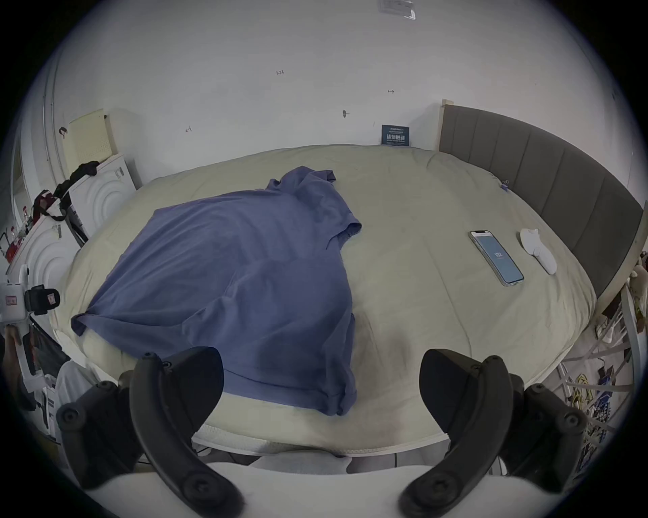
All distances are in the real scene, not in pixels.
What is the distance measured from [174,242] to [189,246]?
6.3cm

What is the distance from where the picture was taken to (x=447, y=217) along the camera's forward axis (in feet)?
1.193

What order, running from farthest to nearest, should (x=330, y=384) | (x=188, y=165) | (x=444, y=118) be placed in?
1. (x=188, y=165)
2. (x=444, y=118)
3. (x=330, y=384)

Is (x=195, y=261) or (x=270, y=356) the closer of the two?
(x=270, y=356)

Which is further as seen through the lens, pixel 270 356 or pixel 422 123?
pixel 422 123

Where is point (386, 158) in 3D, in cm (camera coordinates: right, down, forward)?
(24.7, -39.8, 66.6)

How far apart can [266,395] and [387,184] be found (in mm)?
521

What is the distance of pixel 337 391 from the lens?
0.158m

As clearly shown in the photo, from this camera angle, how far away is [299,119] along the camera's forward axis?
88.4 cm

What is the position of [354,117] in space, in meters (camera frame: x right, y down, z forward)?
(0.174, -0.802, 0.880)

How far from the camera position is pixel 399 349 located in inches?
7.48

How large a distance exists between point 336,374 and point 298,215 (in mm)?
300

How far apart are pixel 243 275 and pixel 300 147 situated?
927mm

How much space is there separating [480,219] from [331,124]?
3.042ft

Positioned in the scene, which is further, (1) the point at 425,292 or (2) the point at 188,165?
(2) the point at 188,165

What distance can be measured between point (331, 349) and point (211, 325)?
0.145 meters

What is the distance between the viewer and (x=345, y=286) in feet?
0.809

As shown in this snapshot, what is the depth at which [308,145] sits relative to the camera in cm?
99.2

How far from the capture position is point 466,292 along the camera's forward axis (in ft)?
0.765

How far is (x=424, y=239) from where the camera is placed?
0.317 meters

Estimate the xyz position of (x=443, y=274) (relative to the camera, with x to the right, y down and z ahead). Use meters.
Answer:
(0.186, 0.023, 0.261)

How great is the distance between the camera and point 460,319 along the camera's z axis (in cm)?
20.6

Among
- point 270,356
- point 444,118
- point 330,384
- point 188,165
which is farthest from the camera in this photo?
point 188,165
